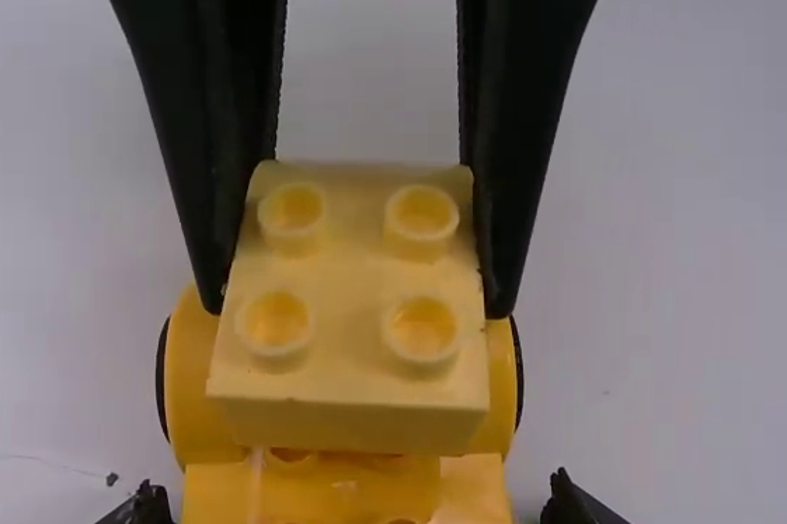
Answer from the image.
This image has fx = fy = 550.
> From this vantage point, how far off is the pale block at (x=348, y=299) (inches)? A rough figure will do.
Looks like 3 in.
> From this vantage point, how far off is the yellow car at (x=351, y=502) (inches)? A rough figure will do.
Looks like 3 in.
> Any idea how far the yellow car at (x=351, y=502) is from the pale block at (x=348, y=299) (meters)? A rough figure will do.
They're about 0.03 m apart.
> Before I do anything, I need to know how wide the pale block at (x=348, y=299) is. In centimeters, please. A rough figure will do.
The pale block at (x=348, y=299): about 3 cm.
